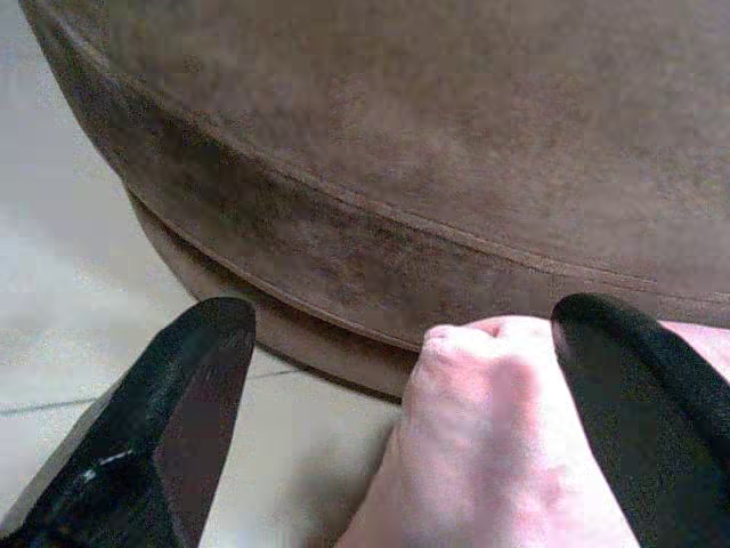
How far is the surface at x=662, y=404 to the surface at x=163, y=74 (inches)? Somewhere around 8.8 inches.
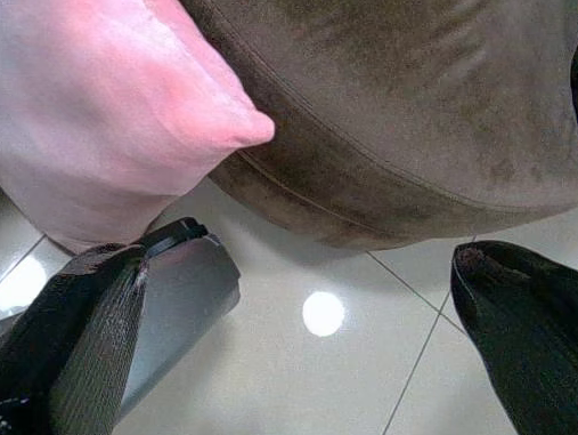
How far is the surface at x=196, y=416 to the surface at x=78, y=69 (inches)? Somewhere around 17.4 inches.
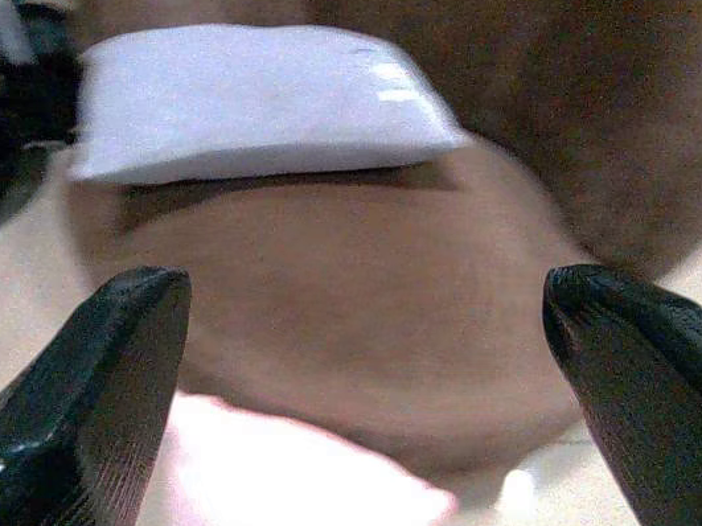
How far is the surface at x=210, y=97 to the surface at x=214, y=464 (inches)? Somewhere around 14.5 inches.
